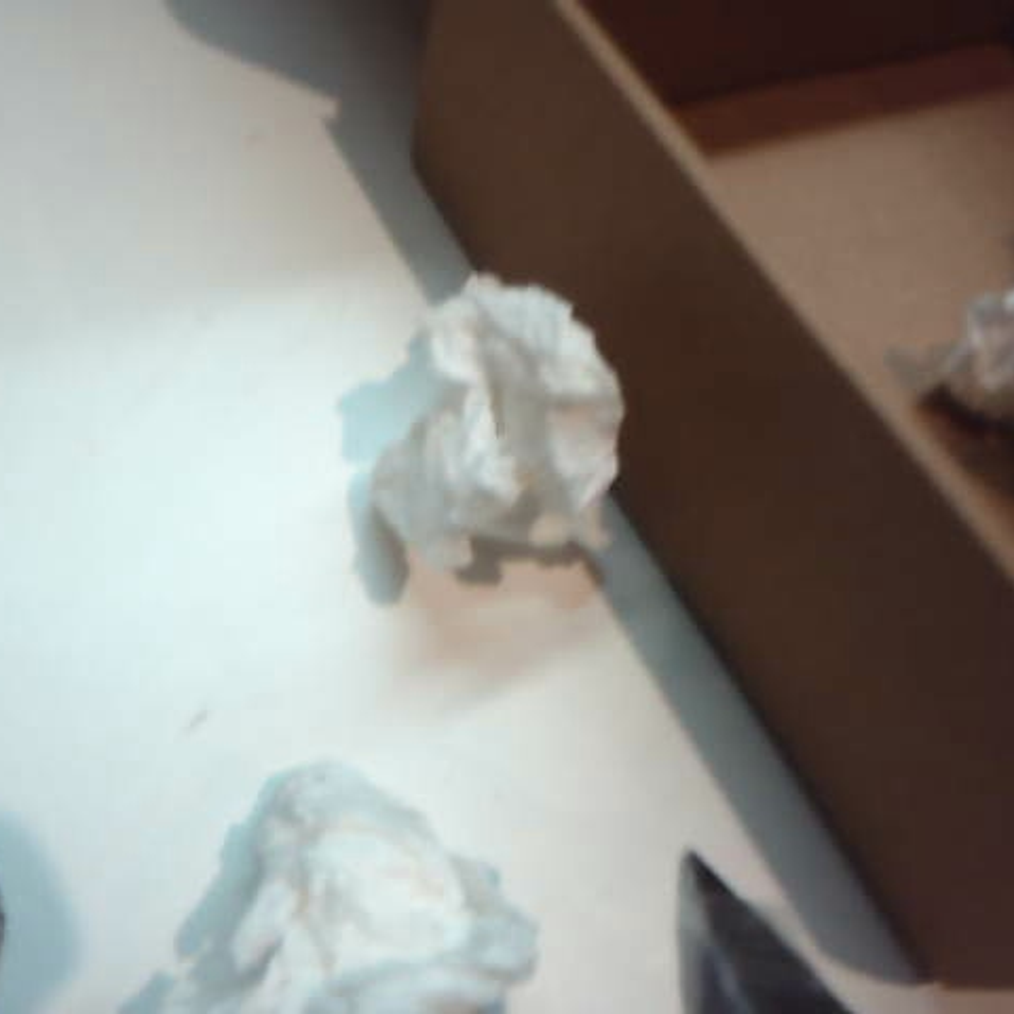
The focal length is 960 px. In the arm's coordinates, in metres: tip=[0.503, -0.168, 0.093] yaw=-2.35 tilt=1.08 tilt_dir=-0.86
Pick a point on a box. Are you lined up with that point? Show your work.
Box: at (875, 243)
Spot straight below the gripper: (321, 923)
Gap right in the image ≈ 0.118 m
Gap up in the image ≈ 0.156 m
Image right, in the arm's axes = (cos(yaw), sin(yaw)) = (cos(-2.35), sin(-2.35)) = (-0.703, -0.711)
Image up, in the arm's axes = (-sin(yaw), cos(yaw)) = (0.711, -0.703)
Move = gap right × image right + gap up × image up = 0.118 × (-0.703, -0.711) + 0.156 × (0.711, -0.703) = (0.028, -0.194) m
Goal = tip + move = (0.503, -0.168) + (0.028, -0.194) = (0.531, -0.362) m
Length of the move = √(0.028² + (-0.194)²) = 0.196 m
Lined up (within 0.02 m)? 0.196 ≥ 0.02, so no
